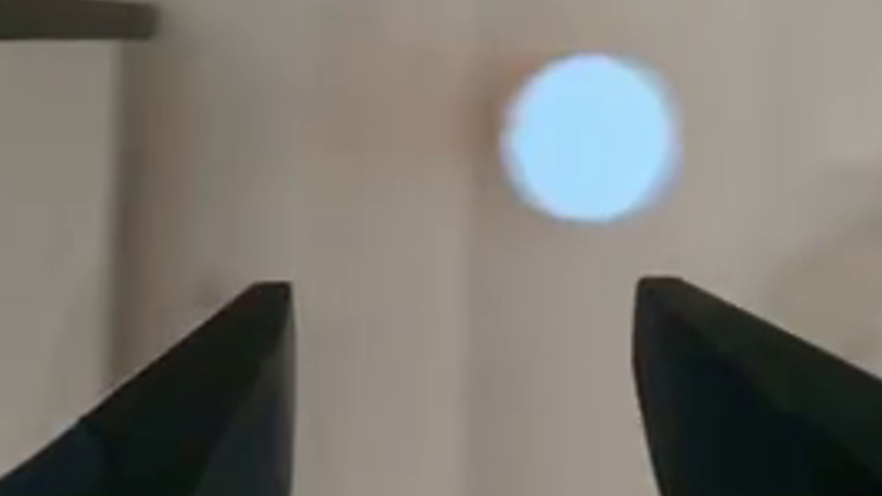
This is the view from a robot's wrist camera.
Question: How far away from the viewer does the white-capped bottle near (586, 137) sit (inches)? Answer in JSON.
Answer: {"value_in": 11.3}

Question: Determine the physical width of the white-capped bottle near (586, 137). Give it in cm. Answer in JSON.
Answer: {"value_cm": 4.8}

